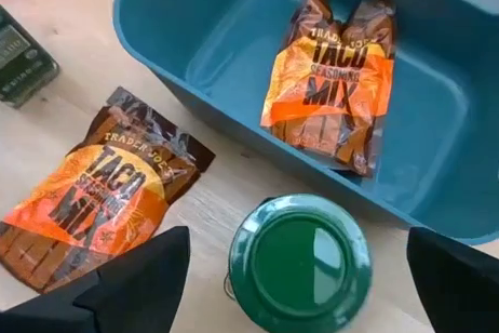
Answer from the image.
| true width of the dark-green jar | 1.7 inches. |
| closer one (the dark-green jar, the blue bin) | The dark-green jar. |
